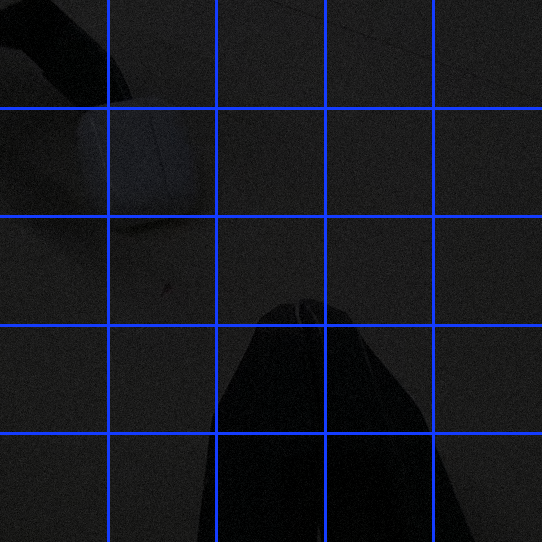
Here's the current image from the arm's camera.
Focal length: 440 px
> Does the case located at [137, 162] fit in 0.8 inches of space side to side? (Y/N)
N
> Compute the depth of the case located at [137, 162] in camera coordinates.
7.1 inches
